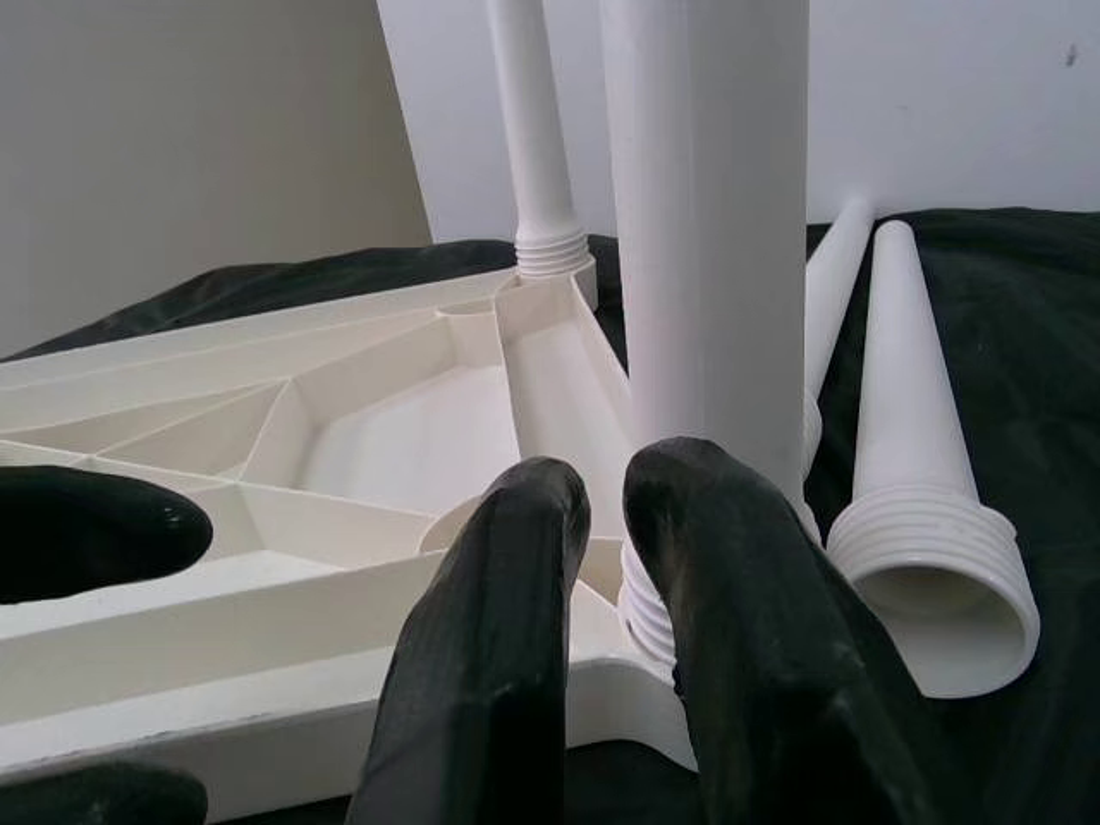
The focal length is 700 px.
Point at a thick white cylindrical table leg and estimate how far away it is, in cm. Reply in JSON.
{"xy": [705, 76], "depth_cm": 11.3}
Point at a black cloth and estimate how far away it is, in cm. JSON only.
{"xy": [1014, 274], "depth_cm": 42.3}
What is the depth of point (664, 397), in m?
0.140
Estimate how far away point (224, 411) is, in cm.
31.9
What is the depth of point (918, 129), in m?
0.466
